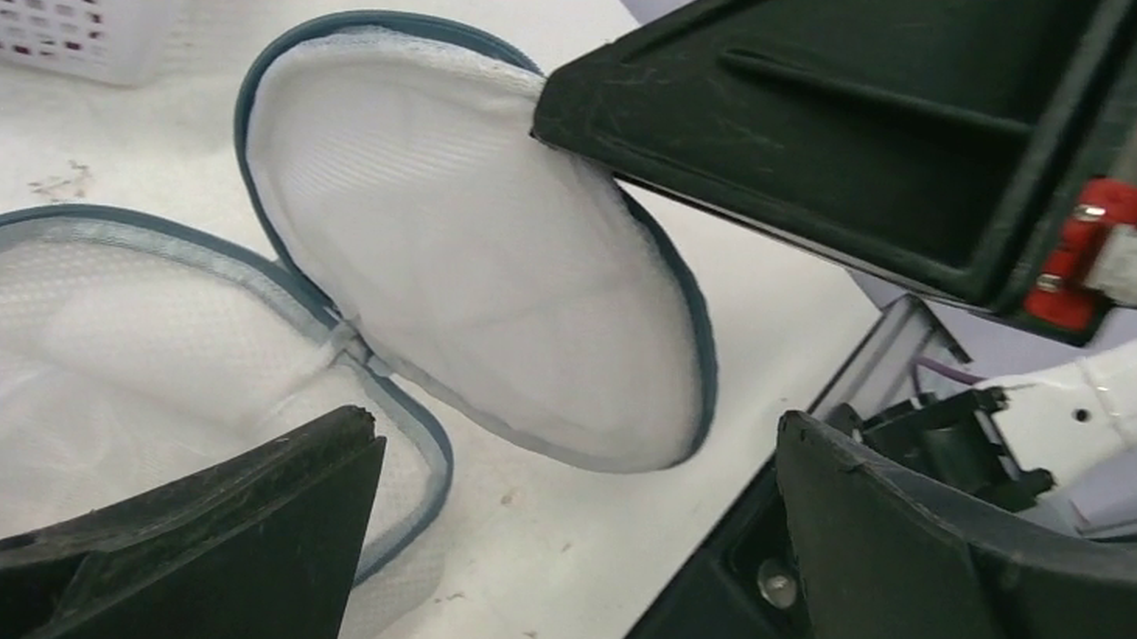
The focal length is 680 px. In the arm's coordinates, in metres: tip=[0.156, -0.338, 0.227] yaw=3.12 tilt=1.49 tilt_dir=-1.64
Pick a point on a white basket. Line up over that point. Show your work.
White basket: pixel (75, 19)
Where the gripper would land: (343, 606)
Offset right in the picture ≈ -0.184 m
Offset up in the picture ≈ 0.218 m
Picture right, in the arm's axes = (cos(yaw), sin(yaw)) = (cos(3.12), sin(3.12)) = (-1.000, 0.022)
Picture up, in the arm's axes = (-sin(yaw), cos(yaw)) = (-0.022, -1.000)
Move = offset right × picture right + offset up × picture up = -0.184 × (-1.000, 0.022) + 0.218 × (-0.022, -1.000) = (0.179, -0.222) m
Target = tip + move = (0.156, -0.338) + (0.179, -0.222) = (0.335, -0.560) m
Distance to move = √(0.179² + (-0.222)²) = 0.285 m
Already lined up (within 0.02 m)? 0.285 ≥ 0.02, so no
